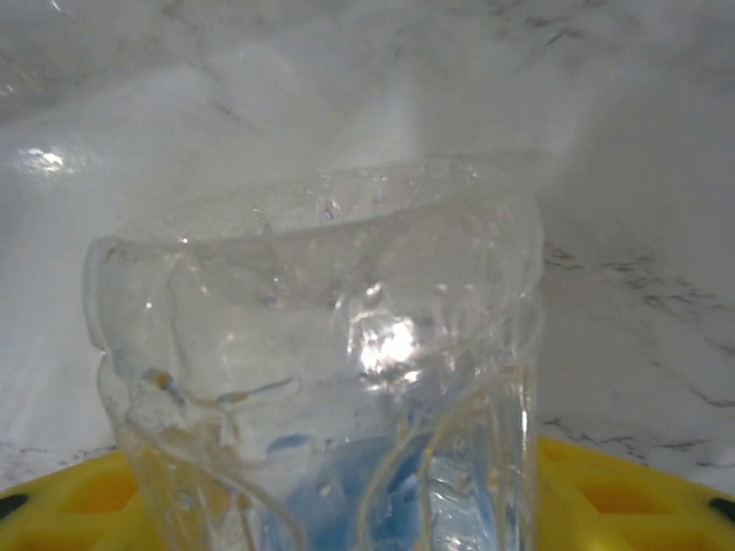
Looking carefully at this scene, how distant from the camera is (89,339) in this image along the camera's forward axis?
0.375 feet

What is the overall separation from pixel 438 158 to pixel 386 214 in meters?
0.02

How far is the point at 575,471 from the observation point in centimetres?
7.1

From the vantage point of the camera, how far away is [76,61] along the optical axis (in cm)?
9.6

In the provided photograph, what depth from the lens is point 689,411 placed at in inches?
5.04

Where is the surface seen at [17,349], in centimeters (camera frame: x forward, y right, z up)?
(11.4, -8.9, -1.8)

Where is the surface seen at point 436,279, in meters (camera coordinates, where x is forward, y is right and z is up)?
(0.114, 0.018, 0.000)

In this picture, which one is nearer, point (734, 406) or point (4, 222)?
point (4, 222)

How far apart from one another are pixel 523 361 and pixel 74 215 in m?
0.12

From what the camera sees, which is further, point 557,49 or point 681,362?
point 681,362

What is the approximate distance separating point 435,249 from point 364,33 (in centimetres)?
5.1

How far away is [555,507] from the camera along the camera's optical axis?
0.219ft

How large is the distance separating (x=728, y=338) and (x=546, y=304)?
0.174ft

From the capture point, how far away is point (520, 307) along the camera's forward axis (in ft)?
0.38

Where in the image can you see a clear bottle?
(323, 346)

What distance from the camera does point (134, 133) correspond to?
10.1 centimetres

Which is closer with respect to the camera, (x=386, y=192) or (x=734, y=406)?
(x=386, y=192)

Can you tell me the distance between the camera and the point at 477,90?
10.1 cm
